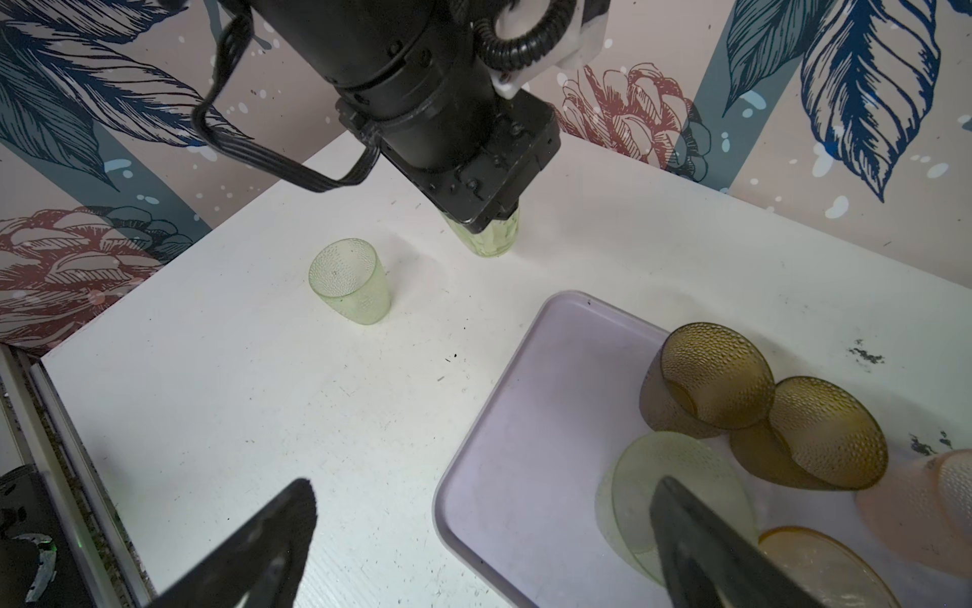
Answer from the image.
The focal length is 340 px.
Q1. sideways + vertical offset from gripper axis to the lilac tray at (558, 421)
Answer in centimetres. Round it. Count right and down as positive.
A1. (+8, +16)

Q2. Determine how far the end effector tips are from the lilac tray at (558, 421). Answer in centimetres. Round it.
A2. 26

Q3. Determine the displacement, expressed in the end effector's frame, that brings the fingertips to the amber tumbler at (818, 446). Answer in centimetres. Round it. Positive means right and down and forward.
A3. (+28, +14, +13)

